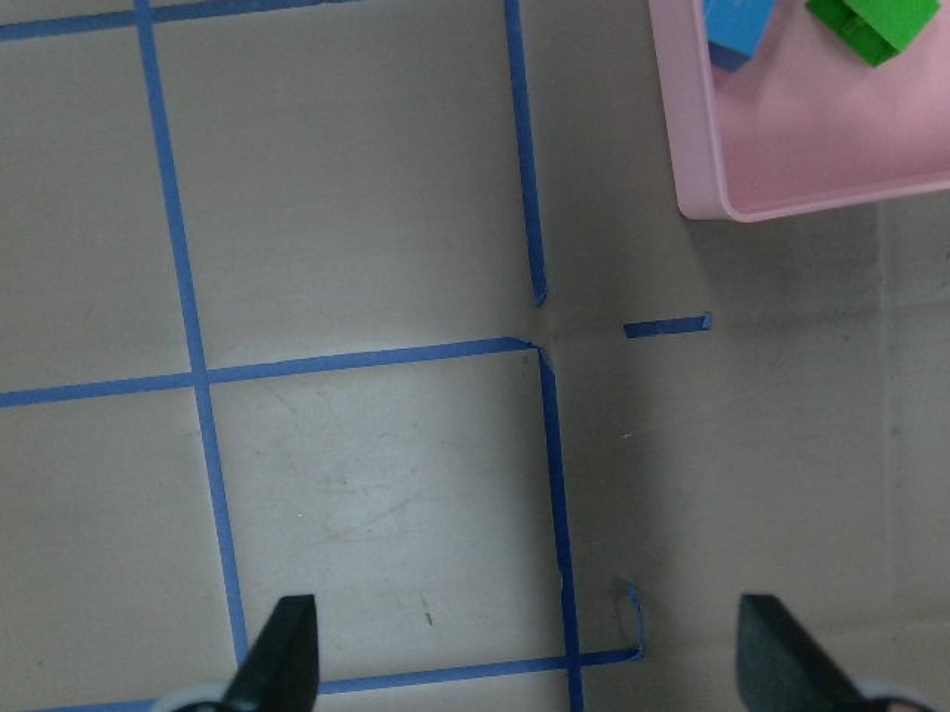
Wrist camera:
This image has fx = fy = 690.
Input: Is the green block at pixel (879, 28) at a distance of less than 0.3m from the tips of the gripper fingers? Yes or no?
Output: No
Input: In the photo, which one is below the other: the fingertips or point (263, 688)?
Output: Point (263, 688)
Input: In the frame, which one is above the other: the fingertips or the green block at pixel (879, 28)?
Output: The green block at pixel (879, 28)
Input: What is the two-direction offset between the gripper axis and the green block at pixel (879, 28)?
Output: 0.230m right / 0.229m up
